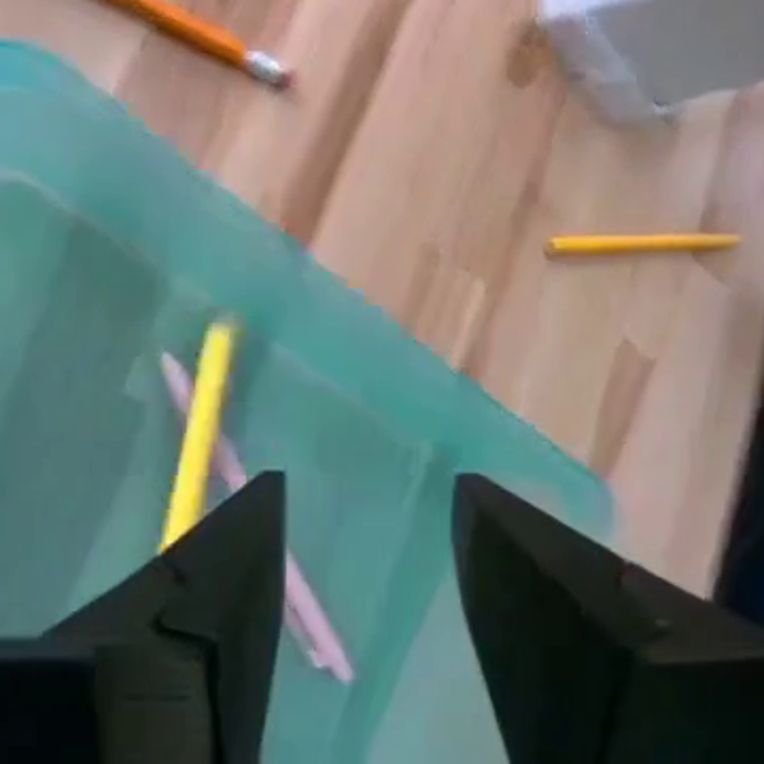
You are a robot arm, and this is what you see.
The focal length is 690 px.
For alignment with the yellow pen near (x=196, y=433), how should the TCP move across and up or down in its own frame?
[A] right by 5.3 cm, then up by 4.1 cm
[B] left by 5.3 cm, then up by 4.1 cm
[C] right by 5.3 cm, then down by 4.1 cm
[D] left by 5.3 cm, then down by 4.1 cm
[D] left by 5.3 cm, then down by 4.1 cm
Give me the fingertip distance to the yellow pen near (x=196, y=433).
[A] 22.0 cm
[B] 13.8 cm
[B] 13.8 cm
